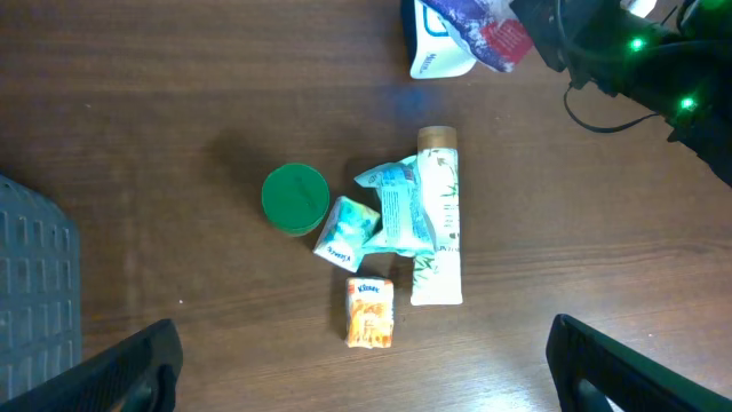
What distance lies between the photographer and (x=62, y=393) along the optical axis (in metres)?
0.06

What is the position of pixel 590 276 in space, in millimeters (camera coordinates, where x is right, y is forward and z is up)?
(307, 507, -95)

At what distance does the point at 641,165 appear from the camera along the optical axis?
0.55m

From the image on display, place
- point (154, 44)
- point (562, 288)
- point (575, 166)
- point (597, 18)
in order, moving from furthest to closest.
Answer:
point (575, 166), point (562, 288), point (154, 44), point (597, 18)

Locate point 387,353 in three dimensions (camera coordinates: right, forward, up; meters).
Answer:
(0.023, 0.437, -0.172)

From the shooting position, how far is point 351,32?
494 mm

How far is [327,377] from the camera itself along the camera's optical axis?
420 millimetres

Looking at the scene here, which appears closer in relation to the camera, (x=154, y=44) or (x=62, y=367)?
(x=62, y=367)

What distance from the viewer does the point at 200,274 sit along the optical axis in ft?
1.35

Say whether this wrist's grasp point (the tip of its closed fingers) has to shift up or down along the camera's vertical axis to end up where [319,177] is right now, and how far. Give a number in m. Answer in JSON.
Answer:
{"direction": "up", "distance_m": 0.063}

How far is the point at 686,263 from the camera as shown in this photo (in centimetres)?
54.2

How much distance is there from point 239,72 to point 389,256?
0.29 metres

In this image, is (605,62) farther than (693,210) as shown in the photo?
No

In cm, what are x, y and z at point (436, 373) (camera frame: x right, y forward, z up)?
(8.2, 44.5, -20.0)

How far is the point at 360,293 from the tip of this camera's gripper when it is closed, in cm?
32.7

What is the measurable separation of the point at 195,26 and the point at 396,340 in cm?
45.3

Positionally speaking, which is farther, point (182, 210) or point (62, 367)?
point (182, 210)

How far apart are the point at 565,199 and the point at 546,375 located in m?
0.24

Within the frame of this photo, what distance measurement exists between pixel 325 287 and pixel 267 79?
0.870 feet

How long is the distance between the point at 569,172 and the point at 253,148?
432 millimetres

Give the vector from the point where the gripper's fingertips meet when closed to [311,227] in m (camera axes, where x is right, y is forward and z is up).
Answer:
(-0.054, 0.271, 0.014)

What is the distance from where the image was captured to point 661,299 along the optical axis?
0.52 metres

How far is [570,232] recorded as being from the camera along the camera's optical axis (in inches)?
20.14

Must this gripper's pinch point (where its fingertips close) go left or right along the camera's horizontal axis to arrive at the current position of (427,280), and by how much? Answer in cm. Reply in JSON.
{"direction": "right", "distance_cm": 6.9}

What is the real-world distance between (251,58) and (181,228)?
223 millimetres

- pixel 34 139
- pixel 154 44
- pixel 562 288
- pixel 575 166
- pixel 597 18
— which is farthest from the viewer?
pixel 575 166

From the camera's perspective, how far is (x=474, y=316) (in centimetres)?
46.5
